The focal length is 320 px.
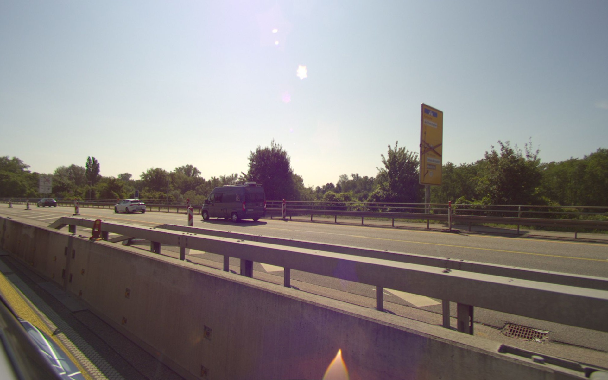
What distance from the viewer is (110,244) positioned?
37.9ft

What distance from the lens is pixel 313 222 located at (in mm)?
21718

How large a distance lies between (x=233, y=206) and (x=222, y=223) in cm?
147

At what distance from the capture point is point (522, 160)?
18551 mm

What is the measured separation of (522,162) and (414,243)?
1142 cm

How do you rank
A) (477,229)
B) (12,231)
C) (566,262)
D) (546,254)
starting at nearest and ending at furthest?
(12,231) → (566,262) → (546,254) → (477,229)

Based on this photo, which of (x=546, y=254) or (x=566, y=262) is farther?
(x=546, y=254)

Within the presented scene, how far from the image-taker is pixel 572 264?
330 inches

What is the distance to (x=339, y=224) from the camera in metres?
20.2

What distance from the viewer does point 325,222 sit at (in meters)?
21.5

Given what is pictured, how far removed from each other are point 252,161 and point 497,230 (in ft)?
71.4

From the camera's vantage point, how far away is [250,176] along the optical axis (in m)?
32.4

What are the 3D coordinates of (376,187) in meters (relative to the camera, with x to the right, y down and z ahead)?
(6.66, -0.07, 27.36)

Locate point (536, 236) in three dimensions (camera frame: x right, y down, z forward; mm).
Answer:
(10341, 1997, 13749)

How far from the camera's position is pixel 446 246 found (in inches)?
442

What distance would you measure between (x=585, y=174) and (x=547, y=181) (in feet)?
241

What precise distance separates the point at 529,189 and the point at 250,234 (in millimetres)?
16434

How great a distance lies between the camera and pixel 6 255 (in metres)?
7.83

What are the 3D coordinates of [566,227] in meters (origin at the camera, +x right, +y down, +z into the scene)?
(13.36, 1.89, 15.83)

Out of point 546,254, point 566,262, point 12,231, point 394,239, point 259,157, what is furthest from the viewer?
point 259,157

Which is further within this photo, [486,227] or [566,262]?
[486,227]

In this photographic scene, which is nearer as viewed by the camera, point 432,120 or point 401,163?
point 432,120

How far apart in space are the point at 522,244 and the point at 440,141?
11.5m
